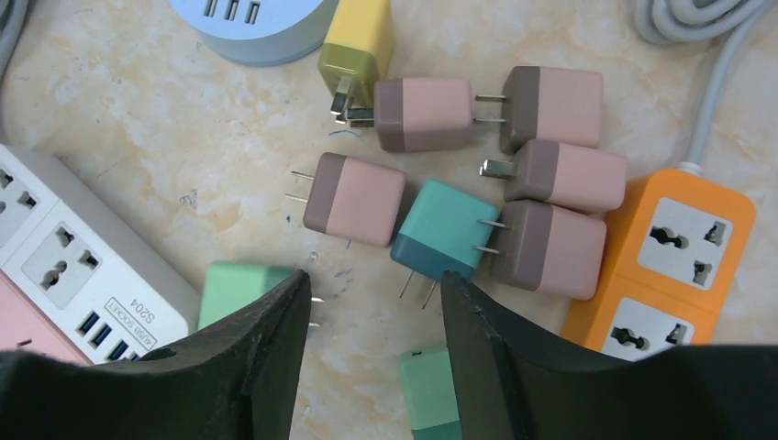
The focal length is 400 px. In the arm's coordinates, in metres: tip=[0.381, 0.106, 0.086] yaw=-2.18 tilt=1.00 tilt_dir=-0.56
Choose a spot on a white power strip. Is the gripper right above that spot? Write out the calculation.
White power strip: at (95, 279)
Spot straight below the gripper: (390, 276)
Offset right in the image ~ -0.150 m
Offset up in the image ~ -0.002 m
Image right, in the arm's axes = (cos(yaw), sin(yaw)) = (cos(-2.18), sin(-2.18)) = (-0.572, -0.820)
Image up, in the arm's axes = (-sin(yaw), cos(yaw)) = (0.820, -0.572)
Move = offset right * image right + offset up * image up = -0.150 * (-0.572, -0.820) + (-0.002) * (0.820, -0.572) = (0.084, 0.124) m
New position = tip + move = (0.381, 0.106) + (0.084, 0.124) = (0.465, 0.230) m
Length of the move = sqrt(0.084**2 + 0.124**2) = 0.150 m
Lined up (within 0.02 m)? 0.150 >= 0.02, so no
